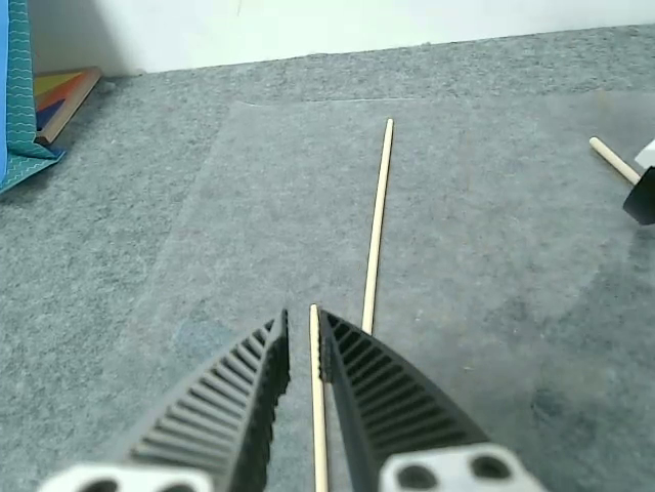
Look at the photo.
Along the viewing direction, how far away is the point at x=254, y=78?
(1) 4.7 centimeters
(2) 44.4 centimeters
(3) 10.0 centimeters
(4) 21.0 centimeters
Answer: 2
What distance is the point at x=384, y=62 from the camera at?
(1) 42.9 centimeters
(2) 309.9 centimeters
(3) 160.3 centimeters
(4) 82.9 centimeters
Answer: 1
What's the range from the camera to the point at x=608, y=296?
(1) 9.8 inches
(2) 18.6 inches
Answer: 1
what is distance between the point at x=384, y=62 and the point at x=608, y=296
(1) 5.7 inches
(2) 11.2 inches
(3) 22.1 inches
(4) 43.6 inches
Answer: 2
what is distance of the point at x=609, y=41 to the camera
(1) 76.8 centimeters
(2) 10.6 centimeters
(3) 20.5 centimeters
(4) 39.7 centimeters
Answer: 4
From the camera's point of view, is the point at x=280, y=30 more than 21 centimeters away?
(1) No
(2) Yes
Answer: 2
